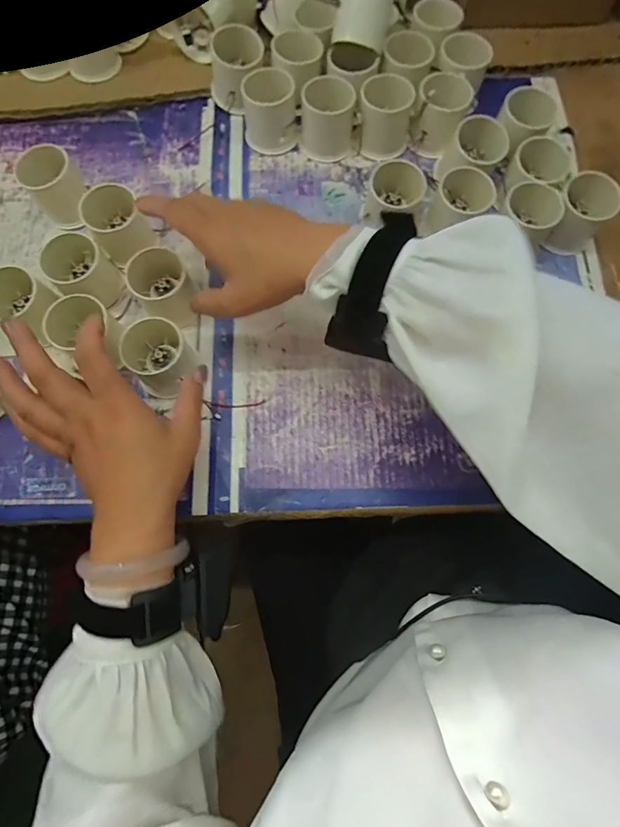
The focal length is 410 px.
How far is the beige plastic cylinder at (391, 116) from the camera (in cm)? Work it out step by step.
Endpoints: (387, 73), (387, 159)
Actual size: about 8.7 cm
Size in pixels = 159 - 73 = 86 px
Distance = focal length * actual size / size in pixels = 410 * 8.7 / 86 = 41.5 cm
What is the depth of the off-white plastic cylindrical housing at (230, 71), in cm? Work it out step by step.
Endpoints: (237, 23), (237, 114)
Actual size: about 9.4 cm
Size in pixels = 114 - 23 = 91 px
Distance = focal length * actual size / size in pixels = 410 * 9.4 / 91 = 42.4 cm
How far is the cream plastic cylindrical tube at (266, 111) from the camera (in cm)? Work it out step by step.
Endpoints: (266, 66), (272, 155)
Actual size: about 8.9 cm
Size in pixels = sqrt((272 - 266)^2 + (155 - 66)^2) = 89 px
Distance = focal length * actual size / size in pixels = 410 * 8.9 / 89 = 41.0 cm
